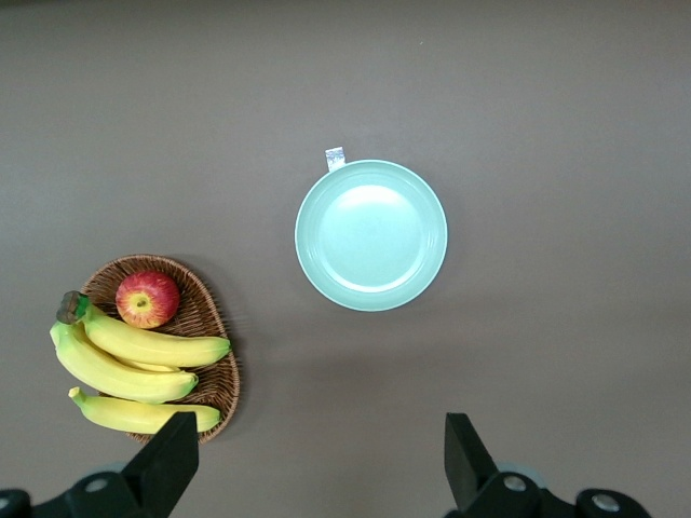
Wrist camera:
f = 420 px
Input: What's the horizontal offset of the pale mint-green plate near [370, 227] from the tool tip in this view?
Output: From here, 1.5 inches right.
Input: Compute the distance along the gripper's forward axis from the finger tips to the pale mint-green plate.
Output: It's 16.0 inches.
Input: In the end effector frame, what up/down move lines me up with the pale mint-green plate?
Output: Roughly 3.0 inches up.
